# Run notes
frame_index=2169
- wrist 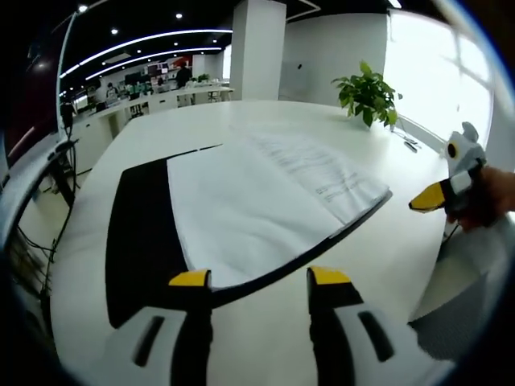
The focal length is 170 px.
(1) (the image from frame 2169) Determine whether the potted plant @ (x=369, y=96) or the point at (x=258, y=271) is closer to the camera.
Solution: the point at (x=258, y=271)
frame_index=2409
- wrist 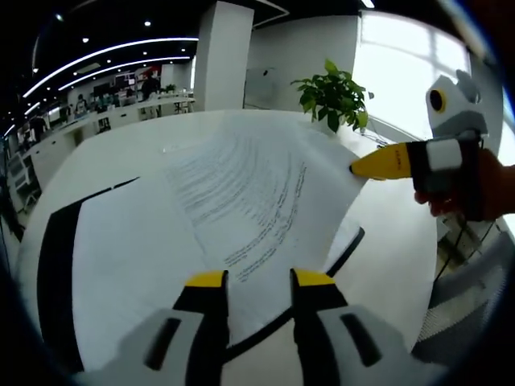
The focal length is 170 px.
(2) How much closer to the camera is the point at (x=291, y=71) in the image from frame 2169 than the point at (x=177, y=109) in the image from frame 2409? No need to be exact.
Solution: 1090 millimeters
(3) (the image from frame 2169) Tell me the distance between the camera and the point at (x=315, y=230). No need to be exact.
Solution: 193 millimeters
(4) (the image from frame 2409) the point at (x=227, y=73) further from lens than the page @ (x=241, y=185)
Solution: yes
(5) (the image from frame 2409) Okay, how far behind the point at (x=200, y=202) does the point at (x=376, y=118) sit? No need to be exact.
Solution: 1487 millimeters
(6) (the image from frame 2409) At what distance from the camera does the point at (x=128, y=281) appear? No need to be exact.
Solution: 113 millimeters
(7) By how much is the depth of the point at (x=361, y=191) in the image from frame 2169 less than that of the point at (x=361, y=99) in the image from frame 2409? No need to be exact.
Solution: 370 millimeters
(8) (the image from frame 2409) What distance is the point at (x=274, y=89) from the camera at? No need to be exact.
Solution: 2716 millimeters
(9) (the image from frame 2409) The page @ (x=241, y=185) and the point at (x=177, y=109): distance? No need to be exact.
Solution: 4900 millimeters
